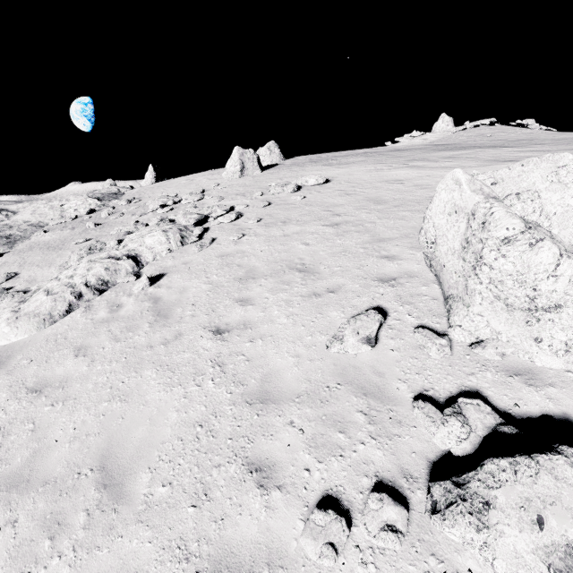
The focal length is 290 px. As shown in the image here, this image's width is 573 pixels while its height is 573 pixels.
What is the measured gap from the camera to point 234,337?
255 inches

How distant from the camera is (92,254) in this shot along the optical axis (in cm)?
1234

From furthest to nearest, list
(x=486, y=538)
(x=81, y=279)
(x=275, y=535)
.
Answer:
(x=81, y=279) → (x=275, y=535) → (x=486, y=538)

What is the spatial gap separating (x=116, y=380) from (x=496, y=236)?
751cm

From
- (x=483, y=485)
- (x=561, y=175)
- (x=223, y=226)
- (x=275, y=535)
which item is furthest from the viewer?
(x=223, y=226)

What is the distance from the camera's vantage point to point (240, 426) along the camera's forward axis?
4.67 m

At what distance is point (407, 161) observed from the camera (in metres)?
18.4

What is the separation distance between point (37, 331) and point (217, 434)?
283 inches

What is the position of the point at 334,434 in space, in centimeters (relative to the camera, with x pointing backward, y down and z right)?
(-427, 221, 71)

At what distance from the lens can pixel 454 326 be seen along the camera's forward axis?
528 cm

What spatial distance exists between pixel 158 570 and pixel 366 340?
14.1ft

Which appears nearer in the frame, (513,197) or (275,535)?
(275,535)

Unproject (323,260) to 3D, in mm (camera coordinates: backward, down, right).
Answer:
(-8617, -794, 1118)

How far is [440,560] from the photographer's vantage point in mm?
3018

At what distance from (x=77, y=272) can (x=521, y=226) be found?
39.9 feet

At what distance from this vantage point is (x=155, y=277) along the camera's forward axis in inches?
387

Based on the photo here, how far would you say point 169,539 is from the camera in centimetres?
361

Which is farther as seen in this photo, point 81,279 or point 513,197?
point 81,279

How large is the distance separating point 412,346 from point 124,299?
27.2 feet

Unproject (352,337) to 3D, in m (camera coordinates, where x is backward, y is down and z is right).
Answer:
(-5.32, 0.96, 1.22)

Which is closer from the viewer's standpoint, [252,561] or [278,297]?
[252,561]

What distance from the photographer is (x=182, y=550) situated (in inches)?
138

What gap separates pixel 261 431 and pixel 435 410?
2614 millimetres
